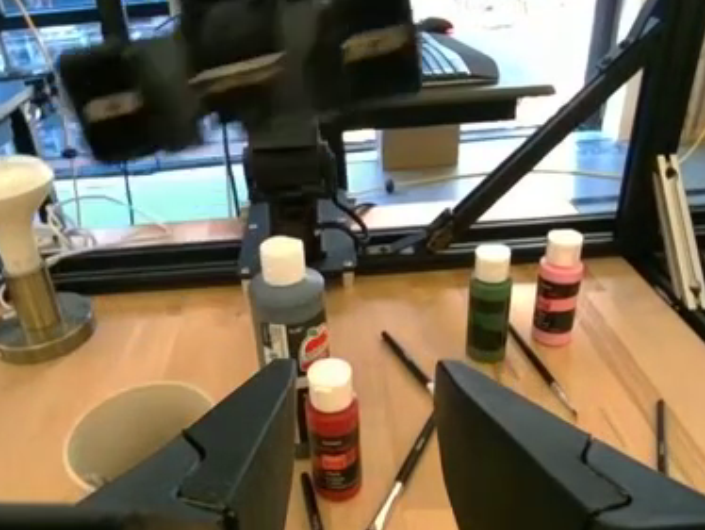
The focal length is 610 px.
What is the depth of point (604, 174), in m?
2.855
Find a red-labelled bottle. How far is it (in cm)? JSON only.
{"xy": [332, 406], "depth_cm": 36.6}
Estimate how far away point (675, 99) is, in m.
0.562
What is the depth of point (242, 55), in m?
0.303
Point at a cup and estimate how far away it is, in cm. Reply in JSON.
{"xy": [140, 417], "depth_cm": 35.9}
